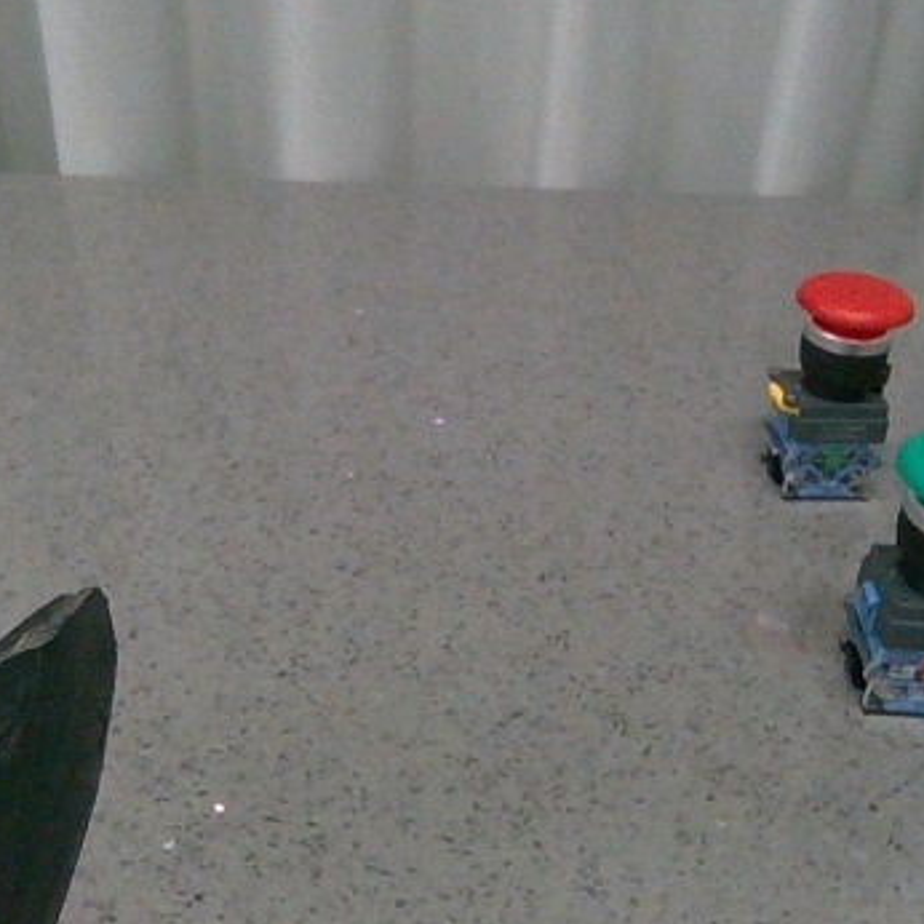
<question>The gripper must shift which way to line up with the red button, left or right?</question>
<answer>right</answer>
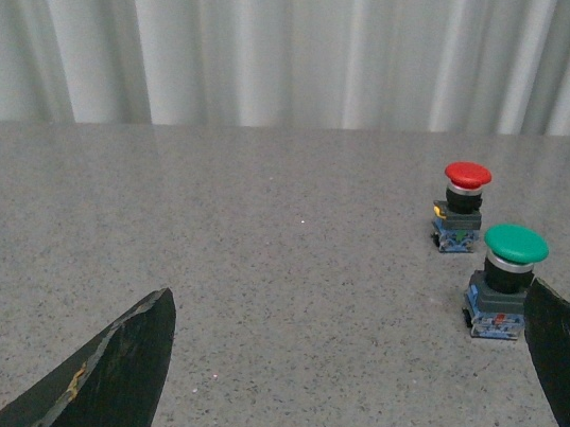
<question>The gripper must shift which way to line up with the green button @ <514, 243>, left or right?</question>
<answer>right</answer>
